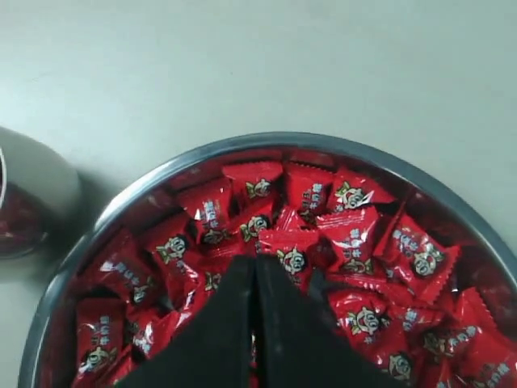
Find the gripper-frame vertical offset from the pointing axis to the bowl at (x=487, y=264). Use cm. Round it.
down: 3 cm

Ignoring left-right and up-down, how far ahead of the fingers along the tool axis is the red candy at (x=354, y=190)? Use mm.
approximately 78 mm

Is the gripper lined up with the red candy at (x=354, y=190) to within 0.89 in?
no

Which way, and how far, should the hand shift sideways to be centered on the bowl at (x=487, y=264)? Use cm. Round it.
right: 10 cm

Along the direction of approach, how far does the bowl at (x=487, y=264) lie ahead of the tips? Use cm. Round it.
approximately 5 cm

